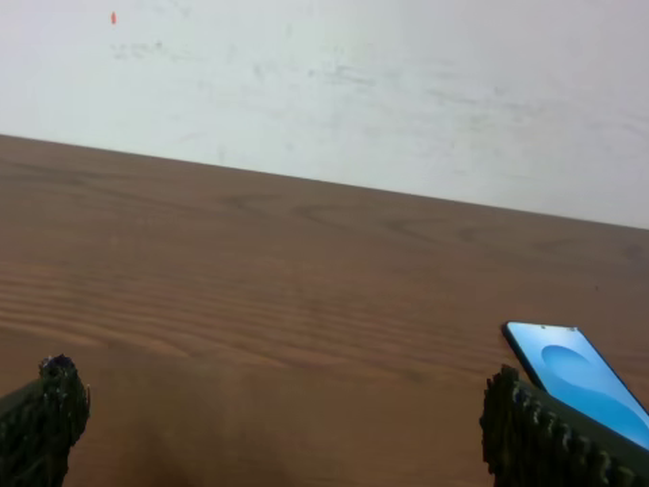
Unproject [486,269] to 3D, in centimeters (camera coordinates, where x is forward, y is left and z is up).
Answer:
(50.9, -17.9, -3.0)

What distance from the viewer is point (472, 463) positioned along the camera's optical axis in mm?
287

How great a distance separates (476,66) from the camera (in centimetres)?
56.7

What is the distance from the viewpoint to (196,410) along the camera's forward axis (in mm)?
272

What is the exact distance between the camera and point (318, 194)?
593mm

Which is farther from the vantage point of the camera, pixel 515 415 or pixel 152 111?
pixel 152 111

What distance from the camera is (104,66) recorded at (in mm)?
535

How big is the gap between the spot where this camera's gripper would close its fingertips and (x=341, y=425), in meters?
0.212

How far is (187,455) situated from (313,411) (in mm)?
86

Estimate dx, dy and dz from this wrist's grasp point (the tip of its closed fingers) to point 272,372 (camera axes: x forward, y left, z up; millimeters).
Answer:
(218, 28, -59)

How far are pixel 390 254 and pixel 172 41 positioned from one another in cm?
37.1

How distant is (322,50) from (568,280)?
0.398 m

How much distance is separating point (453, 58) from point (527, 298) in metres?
0.303

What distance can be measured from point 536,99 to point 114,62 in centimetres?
54.5

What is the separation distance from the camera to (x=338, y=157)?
619 millimetres

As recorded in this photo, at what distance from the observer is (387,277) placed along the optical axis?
0.454 m

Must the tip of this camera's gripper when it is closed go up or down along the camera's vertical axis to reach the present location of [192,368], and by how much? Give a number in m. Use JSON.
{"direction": "down", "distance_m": 0.054}

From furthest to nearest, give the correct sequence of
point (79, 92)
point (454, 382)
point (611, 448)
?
point (79, 92)
point (454, 382)
point (611, 448)

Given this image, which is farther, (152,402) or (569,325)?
(569,325)

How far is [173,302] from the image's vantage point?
352 mm

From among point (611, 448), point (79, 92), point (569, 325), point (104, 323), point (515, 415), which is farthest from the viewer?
point (79, 92)

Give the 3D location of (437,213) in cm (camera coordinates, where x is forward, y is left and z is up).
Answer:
(61.5, -15.2, 4.1)

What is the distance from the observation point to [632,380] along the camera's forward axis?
39.4cm

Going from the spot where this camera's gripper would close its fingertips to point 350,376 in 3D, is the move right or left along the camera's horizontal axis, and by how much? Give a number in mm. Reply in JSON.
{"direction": "right", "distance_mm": 28}

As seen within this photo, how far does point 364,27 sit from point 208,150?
0.838 ft

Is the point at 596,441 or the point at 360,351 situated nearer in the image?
the point at 596,441

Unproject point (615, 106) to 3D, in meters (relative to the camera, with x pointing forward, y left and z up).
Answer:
(0.605, -0.378, 0.179)
